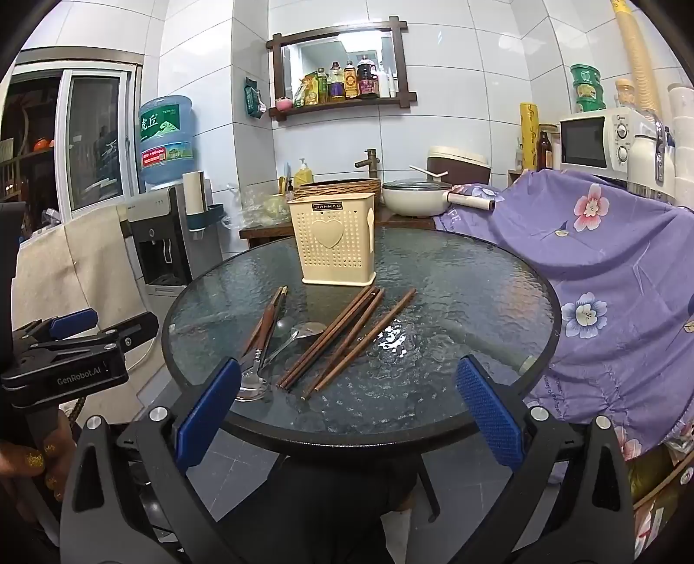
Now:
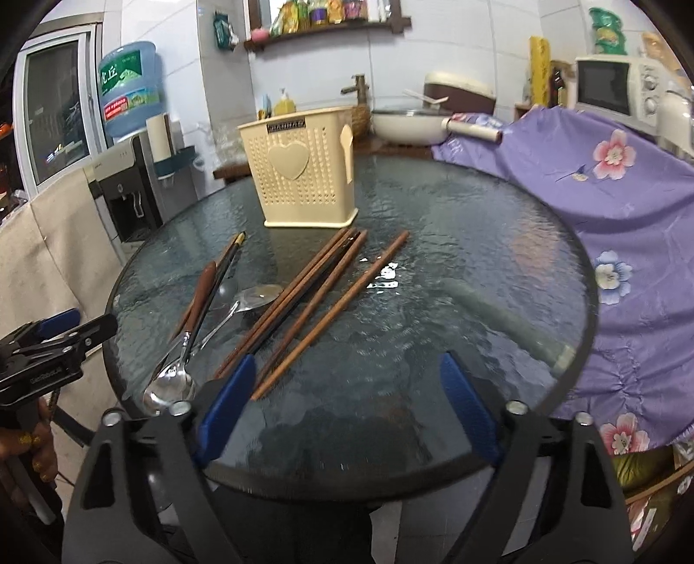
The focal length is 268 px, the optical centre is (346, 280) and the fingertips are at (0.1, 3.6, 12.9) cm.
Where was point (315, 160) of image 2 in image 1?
[347, 234]
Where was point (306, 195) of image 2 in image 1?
[339, 260]
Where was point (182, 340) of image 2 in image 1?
[254, 355]
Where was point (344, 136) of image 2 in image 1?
[369, 217]
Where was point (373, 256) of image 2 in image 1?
[390, 305]
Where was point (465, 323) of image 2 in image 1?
[461, 351]
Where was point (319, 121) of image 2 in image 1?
[352, 205]
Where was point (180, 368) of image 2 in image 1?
[254, 374]
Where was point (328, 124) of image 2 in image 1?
[359, 208]
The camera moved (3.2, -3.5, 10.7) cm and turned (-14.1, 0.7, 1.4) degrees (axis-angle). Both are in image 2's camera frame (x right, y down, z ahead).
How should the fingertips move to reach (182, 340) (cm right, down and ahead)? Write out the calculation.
In image 1: (254, 355)
Lens distortion: too large to triangulate
Depth ≈ 20.1 cm
Right of the camera ≈ -14.5 cm
Down from the camera ≈ 5.3 cm
Offset = (right, down, depth) - fingertips = (-14.5, 5.3, 20.1) - (0.1, 3.6, 12.9) = (-14.6, 1.7, 7.2) cm
Would closing now pinch that exact spot? no
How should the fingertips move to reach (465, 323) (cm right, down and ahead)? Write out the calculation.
In image 1: (461, 351)
Lens distortion: too large to triangulate
Depth ≈ 20.5 cm
Right of the camera ≈ 9.9 cm
Down from the camera ≈ 3.6 cm
Offset = (right, down, depth) - fingertips = (9.9, 3.6, 20.5) - (0.1, 3.6, 12.9) = (9.8, 0.0, 7.6) cm
Would closing now pinch that exact spot? no
